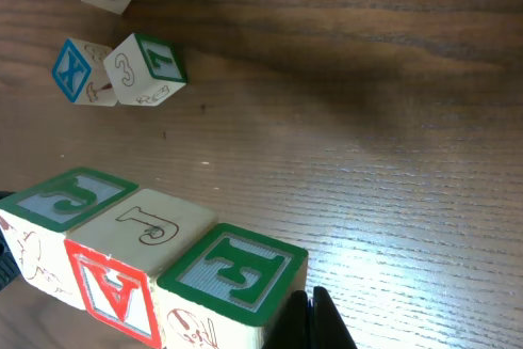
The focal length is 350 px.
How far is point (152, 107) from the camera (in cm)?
23.1
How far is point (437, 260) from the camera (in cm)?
17.3
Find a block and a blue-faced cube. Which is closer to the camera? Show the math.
Block: pixel (230, 282), depth ≈ 8.7 cm
Blue-faced cube: pixel (79, 73), depth ≈ 21.3 cm
Depths: 8.7 < 21.3
Answer: block
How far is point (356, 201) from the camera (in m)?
0.18
